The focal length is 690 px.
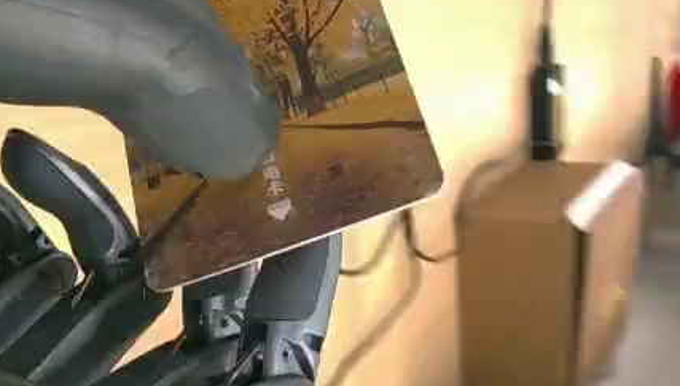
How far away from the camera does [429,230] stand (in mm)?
691

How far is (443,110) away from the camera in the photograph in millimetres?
697

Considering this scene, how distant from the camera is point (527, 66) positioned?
870mm

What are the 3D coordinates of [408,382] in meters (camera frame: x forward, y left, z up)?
(0.682, -0.067, -0.188)

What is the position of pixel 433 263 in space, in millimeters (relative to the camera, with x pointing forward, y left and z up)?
(709, -93, -73)

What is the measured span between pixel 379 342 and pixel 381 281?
58 mm

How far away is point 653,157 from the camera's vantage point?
4.581 ft

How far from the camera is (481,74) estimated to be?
30.03 inches

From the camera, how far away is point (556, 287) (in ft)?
2.305

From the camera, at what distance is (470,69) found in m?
0.737

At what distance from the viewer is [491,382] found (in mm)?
777

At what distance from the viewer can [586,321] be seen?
2.335ft

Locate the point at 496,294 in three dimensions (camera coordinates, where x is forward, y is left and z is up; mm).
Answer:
(740, -162, -108)

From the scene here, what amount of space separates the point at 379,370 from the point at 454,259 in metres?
0.169
